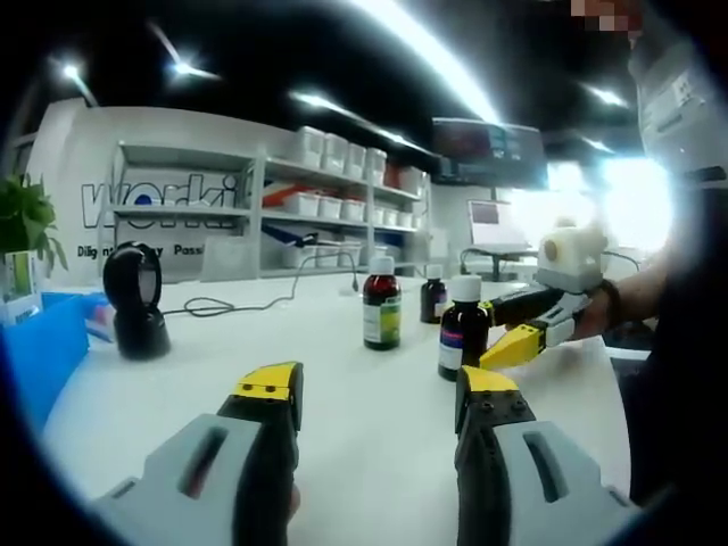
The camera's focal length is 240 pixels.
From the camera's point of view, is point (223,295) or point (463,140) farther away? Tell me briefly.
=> Point (463,140), I'd say.
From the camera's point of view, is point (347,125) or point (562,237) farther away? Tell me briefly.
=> Point (347,125), I'd say.
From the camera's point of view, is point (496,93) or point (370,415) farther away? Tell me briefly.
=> Point (496,93), I'd say.
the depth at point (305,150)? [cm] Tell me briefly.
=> 215.6 cm or so.
